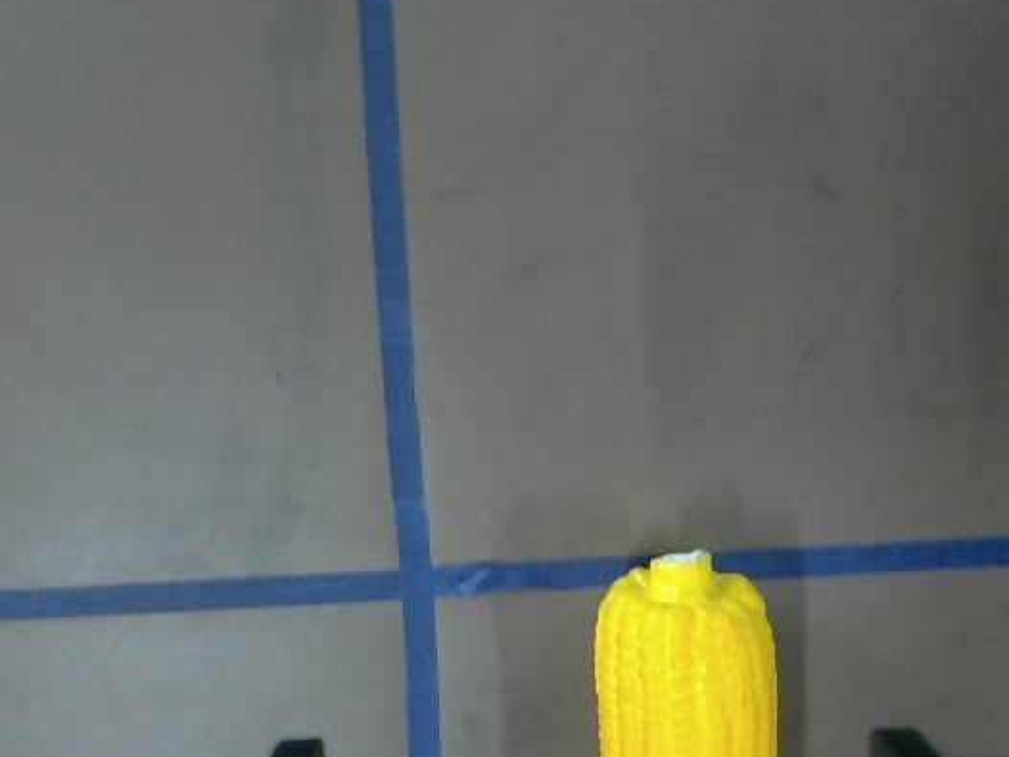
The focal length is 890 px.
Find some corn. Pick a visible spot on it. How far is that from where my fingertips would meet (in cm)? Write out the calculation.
Where the fingertips would meet: pixel (592, 756), depth ≈ 16.0 cm
Corn: pixel (685, 671), depth ≈ 23.8 cm
Forward = object depth − fingertip depth = 23.8 − 16.0 = 7.8 cm
Right of the fingertips ≈ 3.1 cm
Down from the fingertips ≈ 0.5 cm
Total distance = √(forward² + right² + down²) = √(7.8² + 3.1² + 0.5²) = 8.4 cm
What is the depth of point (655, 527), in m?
0.276
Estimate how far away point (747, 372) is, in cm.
27.0
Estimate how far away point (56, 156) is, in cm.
26.0
